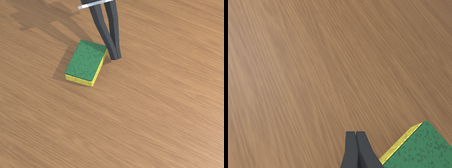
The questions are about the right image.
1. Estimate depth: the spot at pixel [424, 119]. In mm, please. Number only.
200
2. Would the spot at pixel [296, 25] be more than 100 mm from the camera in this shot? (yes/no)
Yes.
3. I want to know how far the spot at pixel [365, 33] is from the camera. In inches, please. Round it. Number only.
10
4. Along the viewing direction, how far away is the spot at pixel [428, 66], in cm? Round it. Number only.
24
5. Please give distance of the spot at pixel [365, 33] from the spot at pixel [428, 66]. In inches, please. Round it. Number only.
4
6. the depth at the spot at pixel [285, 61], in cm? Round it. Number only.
19
